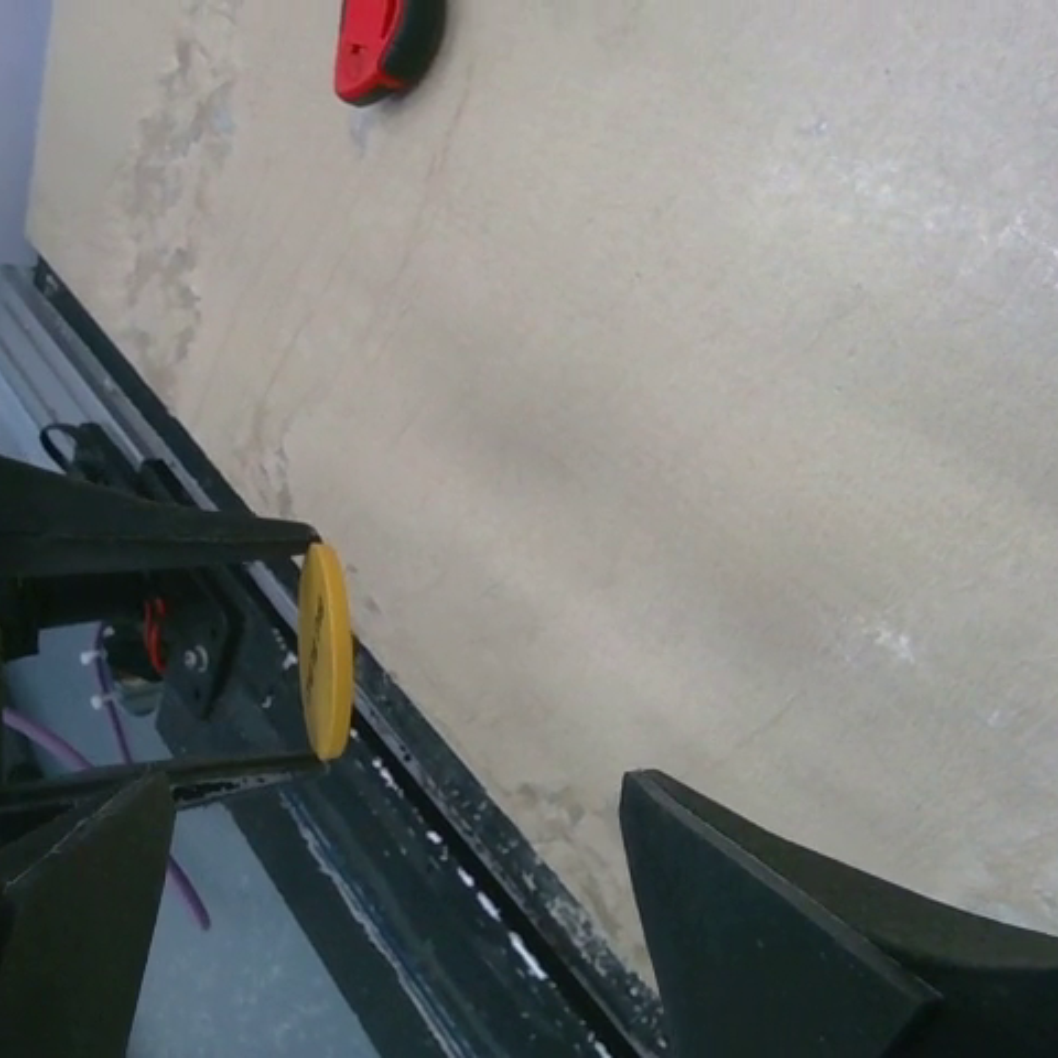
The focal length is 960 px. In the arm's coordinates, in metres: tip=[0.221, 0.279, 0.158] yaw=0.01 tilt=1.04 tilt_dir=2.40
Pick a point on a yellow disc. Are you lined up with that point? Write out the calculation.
Yellow disc: at (327, 644)
Where the gripper would land if it went straight down: (858, 644)
Offset right in the image ≈ -0.054 m
Offset up in the image ≈ 0.009 m
Image right, in the arm's axes = (cos(yaw), sin(yaw)) = (cos(0.01), sin(0.01)) = (1.000, 0.010)
Image up, in the arm's axes = (-sin(yaw), cos(yaw)) = (-0.010, 1.000)
Move = offset right × image right + offset up × image up = -0.054 × (1.000, 0.010) + 0.009 × (-0.010, 1.000) = (-0.054, 0.008) m
Target = tip + move = (0.221, 0.279) + (-0.054, 0.008) = (0.167, 0.287) m
Length of the move = √((-0.054)² + 0.008²) = 0.055 m
Lined up (within 0.02 m)? 0.055 ≥ 0.02, so no
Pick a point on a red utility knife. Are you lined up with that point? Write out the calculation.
Red utility knife: at (397, 60)
Where the gripper would land if it went straight down: (858, 644)
Offset right in the image ≈ -0.157 m
Offset up in the image ≈ 0.183 m
Image right, in the arm's axes = (cos(yaw), sin(yaw)) = (cos(0.01), sin(0.01)) = (1.000, 0.010)
Image up, in the arm's axes = (-sin(yaw), cos(yaw)) = (-0.010, 1.000)
Move = offset right × image right + offset up × image up = -0.157 × (1.000, 0.010) + 0.183 × (-0.010, 1.000) = (-0.159, 0.181) m
Target = tip + move = (0.221, 0.279) + (-0.159, 0.181) = (0.062, 0.460) m
Length of the move = √((-0.159)² + 0.181²) = 0.241 m
Lined up (within 0.02 m)? 0.241 ≥ 0.02, so no
